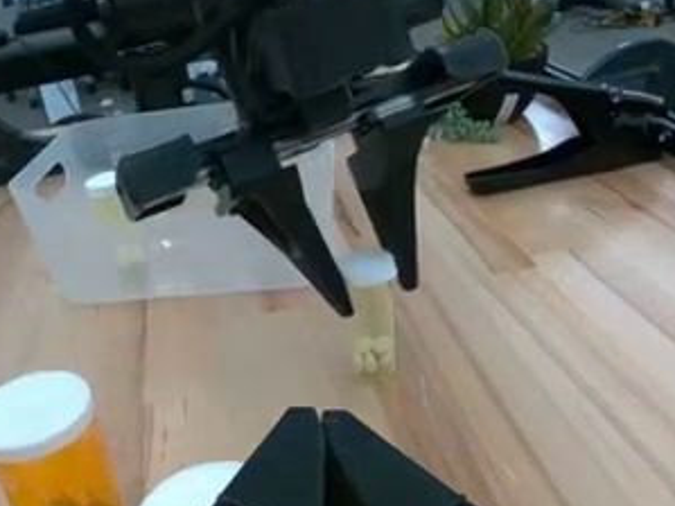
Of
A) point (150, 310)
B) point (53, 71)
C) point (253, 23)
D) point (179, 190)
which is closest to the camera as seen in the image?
point (253, 23)

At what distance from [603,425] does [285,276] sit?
0.200 metres

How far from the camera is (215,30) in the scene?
0.292 metres

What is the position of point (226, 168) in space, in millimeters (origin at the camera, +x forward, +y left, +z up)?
(302, 46, 35)

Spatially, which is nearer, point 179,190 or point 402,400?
point 179,190

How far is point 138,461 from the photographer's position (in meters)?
0.318

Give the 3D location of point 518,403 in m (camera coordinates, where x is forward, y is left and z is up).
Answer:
(0.337, -0.081, -0.068)

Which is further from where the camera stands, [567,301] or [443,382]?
[567,301]

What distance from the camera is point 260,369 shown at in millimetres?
376

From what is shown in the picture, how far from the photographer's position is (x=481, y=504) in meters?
0.284

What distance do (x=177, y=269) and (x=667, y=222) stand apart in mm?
305

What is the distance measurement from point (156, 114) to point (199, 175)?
0.233m

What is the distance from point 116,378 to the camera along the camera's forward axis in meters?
0.378

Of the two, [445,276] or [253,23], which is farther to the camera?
[445,276]

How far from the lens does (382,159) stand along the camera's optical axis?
1.078ft

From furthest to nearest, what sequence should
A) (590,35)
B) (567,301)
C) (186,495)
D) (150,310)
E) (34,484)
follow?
(590,35) > (150,310) > (567,301) > (34,484) > (186,495)

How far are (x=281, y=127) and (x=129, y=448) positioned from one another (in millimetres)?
162

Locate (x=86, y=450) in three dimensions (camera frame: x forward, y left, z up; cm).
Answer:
(25.6, 9.2, -7.3)

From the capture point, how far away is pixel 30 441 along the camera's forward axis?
0.237 m

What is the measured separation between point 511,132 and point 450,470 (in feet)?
1.339

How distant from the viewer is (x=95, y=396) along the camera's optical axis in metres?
0.367

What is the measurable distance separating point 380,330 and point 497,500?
102 mm

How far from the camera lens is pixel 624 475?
0.293m
